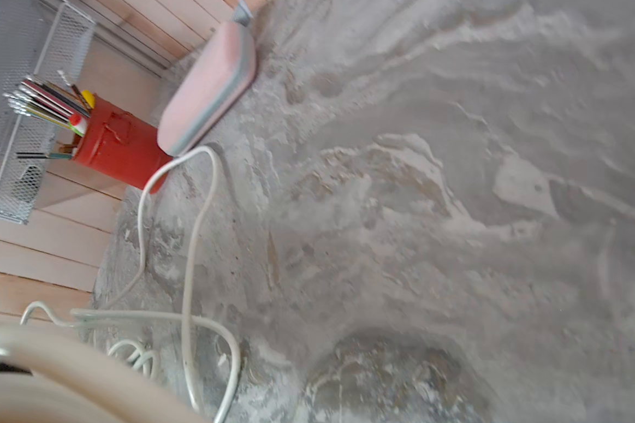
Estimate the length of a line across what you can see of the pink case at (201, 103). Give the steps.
True size ≈ 17.3 cm
Endpoints: (169, 154), (249, 32)
Size in the image = √((249 − 169)² + (154 − 32)²) = 146 px
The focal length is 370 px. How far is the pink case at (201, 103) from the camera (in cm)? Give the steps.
Distance = focal length × true size ÷ size in the image = 370 × 17.3 ÷ 146 = 43.8 cm
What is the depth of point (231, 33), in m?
0.402
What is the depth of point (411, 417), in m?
0.187
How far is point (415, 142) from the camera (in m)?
0.232
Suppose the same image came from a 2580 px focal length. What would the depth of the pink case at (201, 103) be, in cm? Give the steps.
Distance = focal length × true size ÷ size in the image = 2580 × 17.3 ÷ 146 = 305.7 cm
